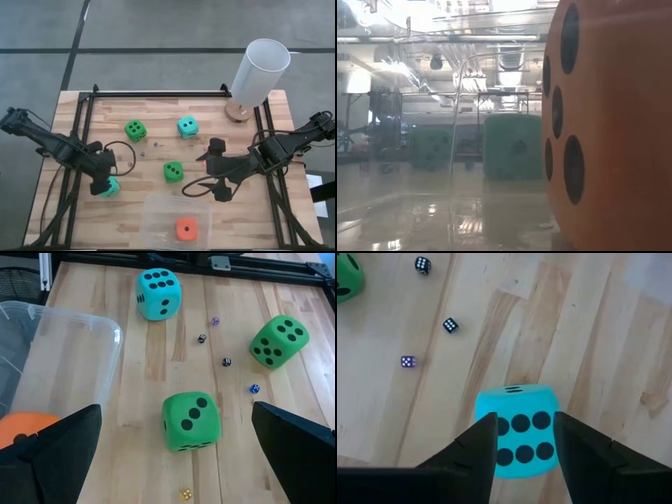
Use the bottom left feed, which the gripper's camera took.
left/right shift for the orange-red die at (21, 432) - left by 8 inches
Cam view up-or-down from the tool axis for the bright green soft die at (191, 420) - down
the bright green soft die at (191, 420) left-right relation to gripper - right
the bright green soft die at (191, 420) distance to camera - 13 inches
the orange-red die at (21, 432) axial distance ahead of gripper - 6 inches
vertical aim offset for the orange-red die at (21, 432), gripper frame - down by 5 inches
